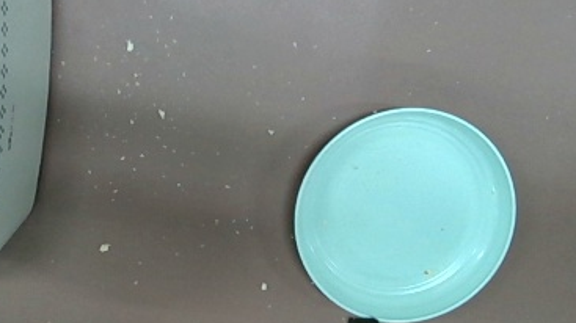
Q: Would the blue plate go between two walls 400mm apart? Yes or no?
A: Yes
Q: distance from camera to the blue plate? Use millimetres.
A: 551
